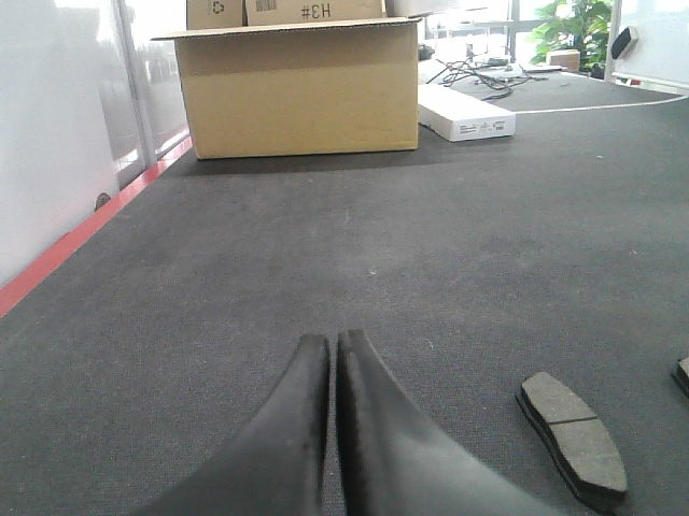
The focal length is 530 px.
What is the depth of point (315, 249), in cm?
63.5
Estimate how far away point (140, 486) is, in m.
0.326
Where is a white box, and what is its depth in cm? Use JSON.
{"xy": [460, 117], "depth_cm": 110.8}
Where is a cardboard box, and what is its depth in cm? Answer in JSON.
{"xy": [305, 88], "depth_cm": 103.9}
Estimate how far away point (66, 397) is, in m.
0.408
